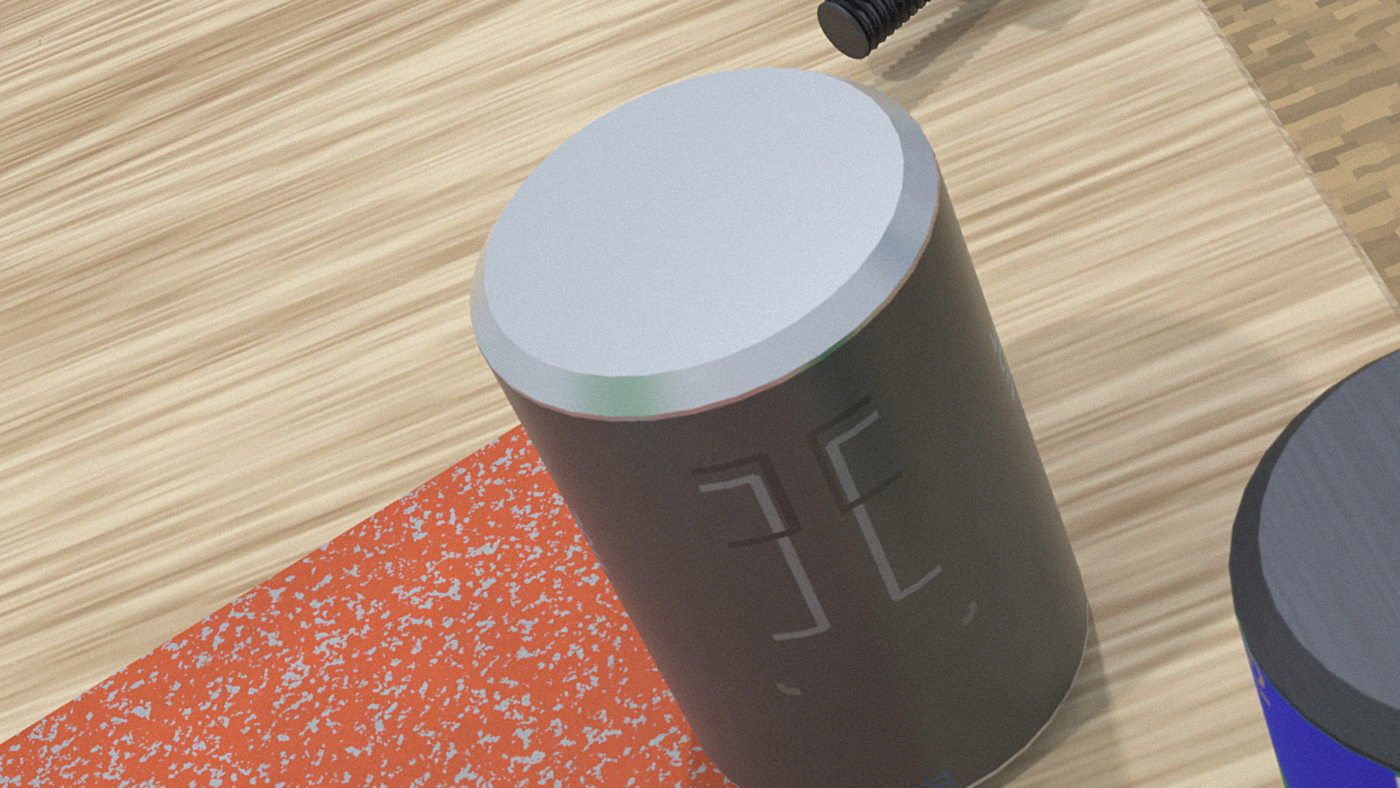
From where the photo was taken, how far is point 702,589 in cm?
36.8

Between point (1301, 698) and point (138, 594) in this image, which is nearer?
point (1301, 698)

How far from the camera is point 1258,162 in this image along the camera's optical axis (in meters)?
0.492

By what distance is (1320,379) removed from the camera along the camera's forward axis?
44.6 cm

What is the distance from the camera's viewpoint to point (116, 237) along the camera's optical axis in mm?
610

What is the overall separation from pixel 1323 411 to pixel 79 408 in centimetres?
35.9

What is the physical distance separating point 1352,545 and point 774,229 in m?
0.114

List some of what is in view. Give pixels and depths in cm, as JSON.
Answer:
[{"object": "can", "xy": [789, 430], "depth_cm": 34.3}]

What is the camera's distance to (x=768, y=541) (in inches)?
14.06

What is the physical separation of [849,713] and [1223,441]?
102 millimetres

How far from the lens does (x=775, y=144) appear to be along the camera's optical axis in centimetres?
36.6

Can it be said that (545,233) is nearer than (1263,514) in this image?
No

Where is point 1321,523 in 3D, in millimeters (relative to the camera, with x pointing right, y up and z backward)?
(69, -14, -268)

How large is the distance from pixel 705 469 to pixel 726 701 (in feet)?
0.196

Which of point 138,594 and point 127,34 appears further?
point 127,34

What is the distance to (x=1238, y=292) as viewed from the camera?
468 mm

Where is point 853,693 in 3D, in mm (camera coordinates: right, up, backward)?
(24, -47, -382)

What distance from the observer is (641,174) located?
0.371 m
